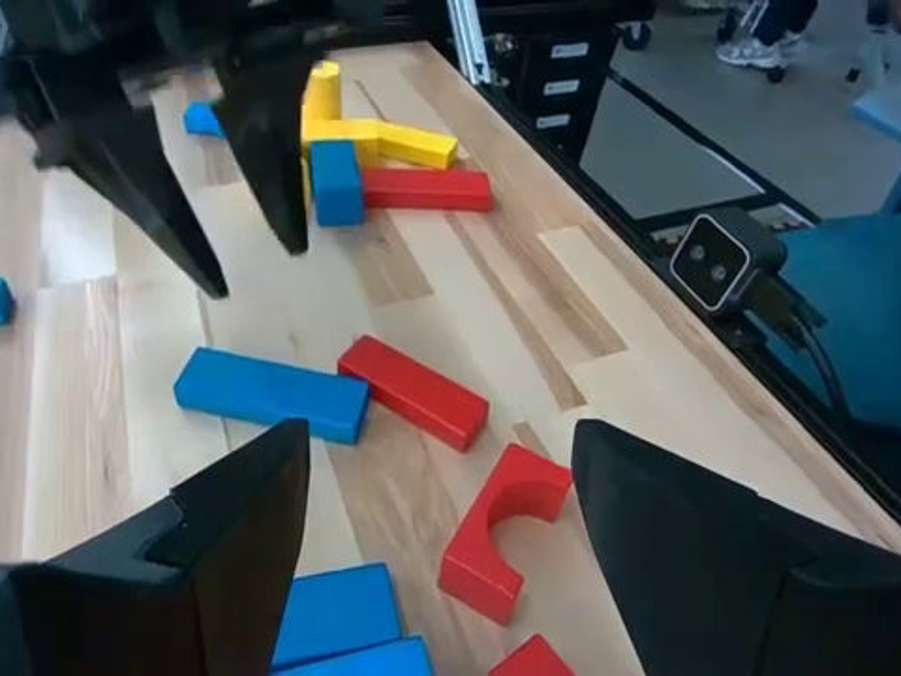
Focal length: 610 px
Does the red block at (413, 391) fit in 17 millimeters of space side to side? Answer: No.
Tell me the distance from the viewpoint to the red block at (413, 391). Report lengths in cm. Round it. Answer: About 29 centimeters.
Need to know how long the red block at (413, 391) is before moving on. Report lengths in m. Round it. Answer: About 0.08 meters.
